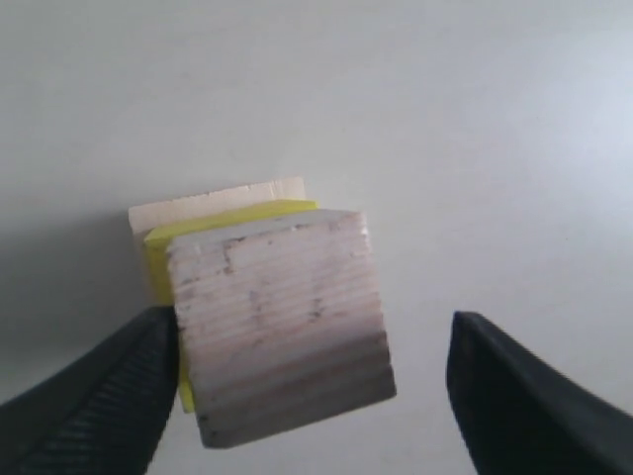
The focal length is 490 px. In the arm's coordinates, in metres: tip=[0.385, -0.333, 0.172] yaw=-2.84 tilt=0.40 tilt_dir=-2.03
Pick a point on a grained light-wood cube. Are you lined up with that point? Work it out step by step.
Grained light-wood cube: pixel (280, 314)
Where the gripper would land: (321, 345)
Gap right in the picture ~ -0.012 m
Gap up in the picture ~ 0.011 m
Picture right, in the arm's axes = (cos(yaw), sin(yaw)) = (cos(-2.84), sin(-2.84)) = (-0.955, -0.297)
Picture up, in the arm's axes = (-sin(yaw), cos(yaw)) = (0.297, -0.955)
Move = gap right * picture right + gap up * picture up = -0.012 * (-0.955, -0.297) + 0.011 * (0.297, -0.955) = (0.015, -0.007) m
New position = tip + move = (0.385, -0.333) + (0.015, -0.007) = (0.400, -0.340) m
Distance to move = sqrt(0.015**2 + (-0.007)**2) = 0.017 m
Lined up (within 0.02 m)? 0.017 < 0.02, so yes
